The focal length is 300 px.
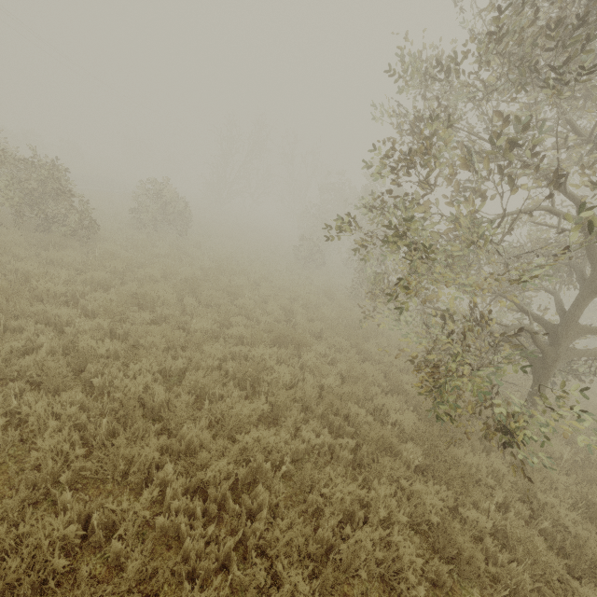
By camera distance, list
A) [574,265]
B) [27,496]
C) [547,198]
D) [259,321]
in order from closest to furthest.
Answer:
[27,496]
[547,198]
[574,265]
[259,321]

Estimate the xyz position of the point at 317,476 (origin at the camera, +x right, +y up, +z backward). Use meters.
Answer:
(0.28, -2.58, -4.34)

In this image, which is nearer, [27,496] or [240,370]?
[27,496]

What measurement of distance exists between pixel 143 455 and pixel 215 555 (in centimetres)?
138

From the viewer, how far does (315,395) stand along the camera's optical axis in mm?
6168

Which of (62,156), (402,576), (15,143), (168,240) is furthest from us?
(62,156)

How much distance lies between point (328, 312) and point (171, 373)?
6105 mm

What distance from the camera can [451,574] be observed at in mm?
3850

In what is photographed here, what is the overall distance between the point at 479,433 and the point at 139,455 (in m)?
6.74

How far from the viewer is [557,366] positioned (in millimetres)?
6320

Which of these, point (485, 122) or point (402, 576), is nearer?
point (402, 576)

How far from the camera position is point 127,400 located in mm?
4719

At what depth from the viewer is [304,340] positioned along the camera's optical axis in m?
7.75

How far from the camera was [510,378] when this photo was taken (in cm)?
1051

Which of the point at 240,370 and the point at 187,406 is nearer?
the point at 187,406

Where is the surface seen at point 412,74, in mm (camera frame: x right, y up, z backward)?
(1928, 3784, -5035)

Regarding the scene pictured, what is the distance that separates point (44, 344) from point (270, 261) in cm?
1278

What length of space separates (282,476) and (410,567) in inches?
75.5

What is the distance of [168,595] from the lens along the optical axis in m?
2.86

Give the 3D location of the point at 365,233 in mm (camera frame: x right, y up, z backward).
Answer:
(1337, 1300, -5984)

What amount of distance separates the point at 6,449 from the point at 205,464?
2.19 meters
